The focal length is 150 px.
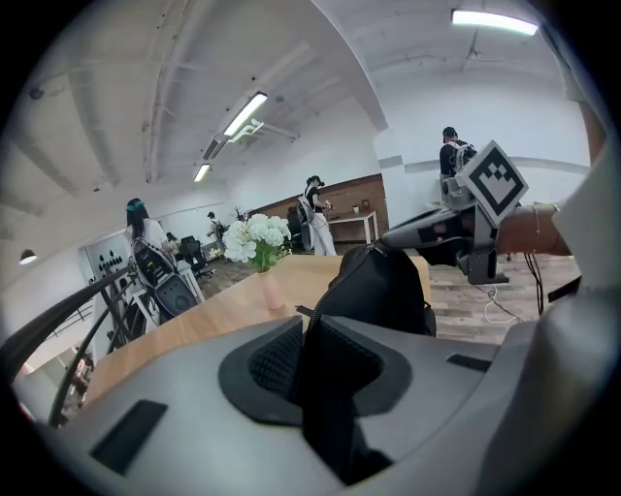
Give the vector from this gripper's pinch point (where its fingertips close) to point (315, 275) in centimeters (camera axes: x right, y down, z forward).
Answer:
(1.3, 6.8, 49.2)

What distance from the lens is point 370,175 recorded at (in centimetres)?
259.4

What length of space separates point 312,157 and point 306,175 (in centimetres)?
45.5

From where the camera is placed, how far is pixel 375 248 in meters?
0.221

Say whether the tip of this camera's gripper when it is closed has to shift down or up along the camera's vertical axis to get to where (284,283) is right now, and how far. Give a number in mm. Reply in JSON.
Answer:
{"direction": "down", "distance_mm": 100}

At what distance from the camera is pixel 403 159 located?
2051mm

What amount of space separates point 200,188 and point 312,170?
442.0cm

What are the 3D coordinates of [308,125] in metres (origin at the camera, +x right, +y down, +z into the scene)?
(-0.063, -2.755, 2.759)

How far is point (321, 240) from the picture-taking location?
7.879ft

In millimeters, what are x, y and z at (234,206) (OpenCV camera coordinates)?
(-2954, -1542, 5181)

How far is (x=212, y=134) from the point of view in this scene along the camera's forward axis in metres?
2.600

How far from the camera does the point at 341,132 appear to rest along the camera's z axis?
250.9 cm

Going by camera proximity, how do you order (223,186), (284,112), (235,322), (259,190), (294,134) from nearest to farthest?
(235,322) < (284,112) < (294,134) < (259,190) < (223,186)

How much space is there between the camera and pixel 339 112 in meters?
2.349

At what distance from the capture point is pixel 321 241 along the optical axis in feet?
7.919

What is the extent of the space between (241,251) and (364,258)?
24.0 centimetres

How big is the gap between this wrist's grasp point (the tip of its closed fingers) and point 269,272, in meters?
0.338

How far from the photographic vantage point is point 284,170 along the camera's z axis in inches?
138.00

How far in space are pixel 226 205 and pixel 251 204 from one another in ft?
5.111

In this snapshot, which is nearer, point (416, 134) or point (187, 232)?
point (416, 134)

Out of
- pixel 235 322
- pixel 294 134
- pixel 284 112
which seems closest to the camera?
pixel 235 322

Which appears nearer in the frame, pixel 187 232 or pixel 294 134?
pixel 294 134

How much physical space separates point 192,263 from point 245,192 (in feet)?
9.420

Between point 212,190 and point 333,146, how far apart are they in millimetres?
4758

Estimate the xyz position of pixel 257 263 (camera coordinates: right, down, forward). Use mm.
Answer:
(-136, 42, 360)

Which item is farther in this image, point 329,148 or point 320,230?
point 329,148

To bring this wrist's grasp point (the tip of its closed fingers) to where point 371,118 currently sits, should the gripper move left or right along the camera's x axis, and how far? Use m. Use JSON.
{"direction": "right", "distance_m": 0.837}
